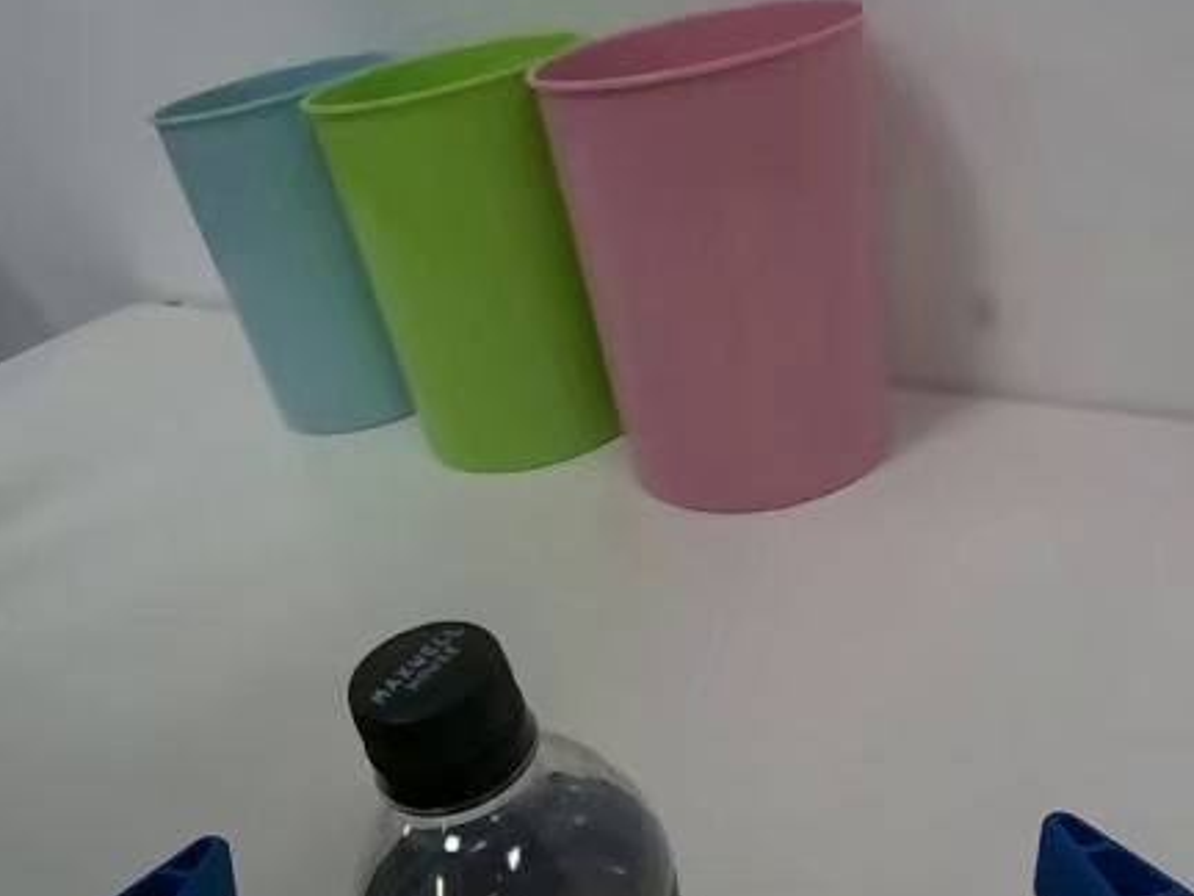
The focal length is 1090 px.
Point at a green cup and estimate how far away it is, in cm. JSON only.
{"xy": [449, 194], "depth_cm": 56.9}
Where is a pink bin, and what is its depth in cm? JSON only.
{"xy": [725, 219], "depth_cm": 48.4}
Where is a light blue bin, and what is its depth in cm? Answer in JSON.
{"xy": [252, 175], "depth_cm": 66.2}
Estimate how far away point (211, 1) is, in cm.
83.6
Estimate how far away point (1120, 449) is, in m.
0.55
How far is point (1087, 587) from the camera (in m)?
0.47
